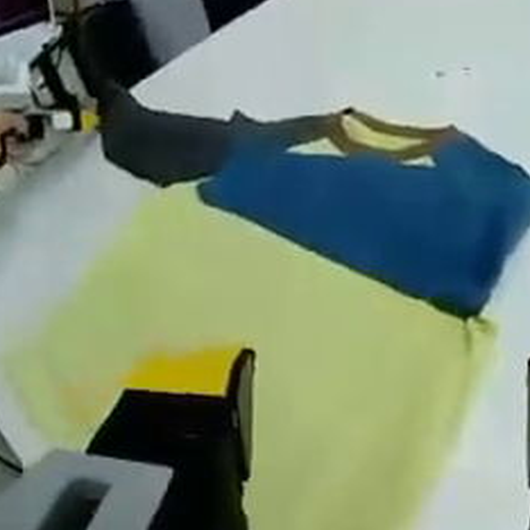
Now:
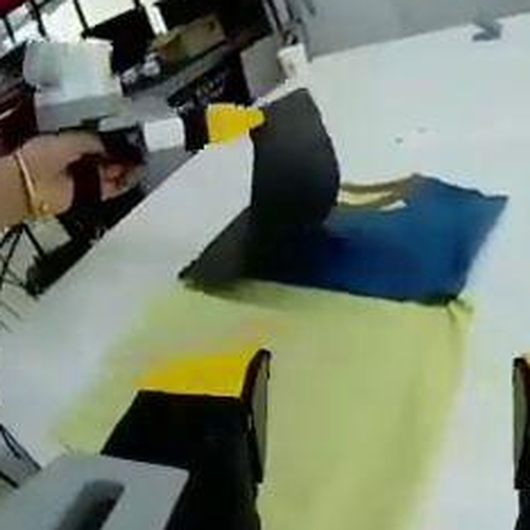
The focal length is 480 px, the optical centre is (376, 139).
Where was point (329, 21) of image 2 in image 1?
out of view
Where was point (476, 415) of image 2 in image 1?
[475, 467]
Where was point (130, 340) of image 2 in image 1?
[98, 266]
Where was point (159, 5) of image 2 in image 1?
out of view
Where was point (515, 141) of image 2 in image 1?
out of view
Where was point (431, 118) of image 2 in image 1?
[478, 58]
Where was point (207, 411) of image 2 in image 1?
on the gripper
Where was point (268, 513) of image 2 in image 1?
hidden
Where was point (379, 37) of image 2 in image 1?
out of view
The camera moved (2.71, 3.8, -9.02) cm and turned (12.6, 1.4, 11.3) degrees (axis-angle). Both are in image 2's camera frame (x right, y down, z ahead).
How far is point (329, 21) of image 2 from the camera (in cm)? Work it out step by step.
In image 1: out of view, so can't triangulate
Depth ≈ 288.5 cm
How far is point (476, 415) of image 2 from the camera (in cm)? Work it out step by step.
In image 1: (475, 467)
Lens distortion: too large to triangulate
Depth ≈ 27.1 cm
